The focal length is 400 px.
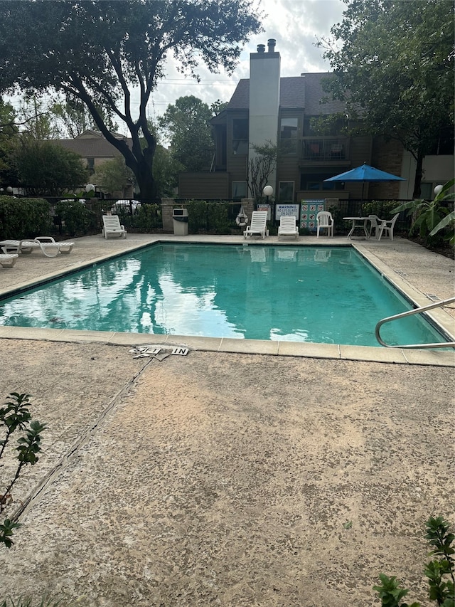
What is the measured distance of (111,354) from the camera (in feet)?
13.4

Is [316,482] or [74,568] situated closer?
[74,568]

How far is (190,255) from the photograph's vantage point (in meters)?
12.5

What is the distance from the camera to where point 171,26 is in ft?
58.7

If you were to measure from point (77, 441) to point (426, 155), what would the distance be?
24173 mm

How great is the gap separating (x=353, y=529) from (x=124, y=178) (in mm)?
37235

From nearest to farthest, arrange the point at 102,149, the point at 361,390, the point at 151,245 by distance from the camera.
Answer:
the point at 361,390
the point at 151,245
the point at 102,149

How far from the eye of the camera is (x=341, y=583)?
1.62 meters

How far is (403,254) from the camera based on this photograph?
11102 millimetres

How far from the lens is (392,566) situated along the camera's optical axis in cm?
168

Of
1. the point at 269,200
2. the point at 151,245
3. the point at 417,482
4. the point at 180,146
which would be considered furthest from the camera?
the point at 180,146

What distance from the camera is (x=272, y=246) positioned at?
45.3ft

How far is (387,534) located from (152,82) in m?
22.1

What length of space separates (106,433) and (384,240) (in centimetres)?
1361

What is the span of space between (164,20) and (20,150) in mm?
16270

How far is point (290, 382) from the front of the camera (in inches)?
136

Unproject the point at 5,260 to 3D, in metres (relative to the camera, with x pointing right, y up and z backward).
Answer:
(-4.97, 0.96, -8.96)

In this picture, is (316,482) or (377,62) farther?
(377,62)

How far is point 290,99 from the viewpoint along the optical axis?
24.1 metres

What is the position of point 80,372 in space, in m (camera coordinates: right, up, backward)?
(-1.33, -0.63, -3.63)

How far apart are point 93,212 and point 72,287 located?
9428 mm

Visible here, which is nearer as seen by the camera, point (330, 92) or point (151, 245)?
point (151, 245)

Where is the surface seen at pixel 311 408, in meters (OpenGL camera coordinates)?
(0.63, -0.79, -3.01)
